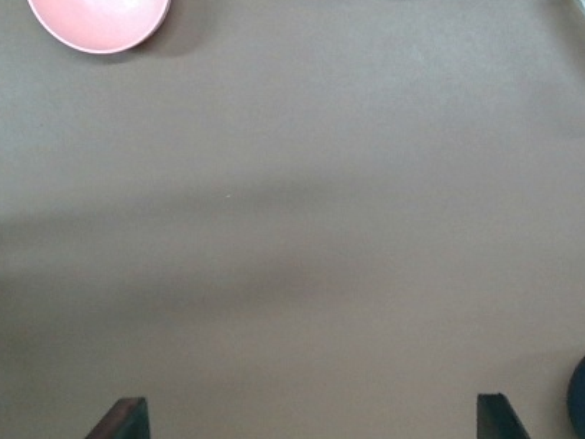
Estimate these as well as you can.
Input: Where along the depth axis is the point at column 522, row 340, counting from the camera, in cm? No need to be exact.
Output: About 60 cm from the camera.
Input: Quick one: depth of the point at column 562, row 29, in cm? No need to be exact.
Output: Estimated at 53 cm.
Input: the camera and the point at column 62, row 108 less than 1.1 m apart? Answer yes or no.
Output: yes
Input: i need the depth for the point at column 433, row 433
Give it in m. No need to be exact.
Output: 0.63 m from the camera.
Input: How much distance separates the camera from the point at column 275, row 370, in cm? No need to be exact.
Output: 63 cm or so.
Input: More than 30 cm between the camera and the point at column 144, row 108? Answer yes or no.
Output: yes
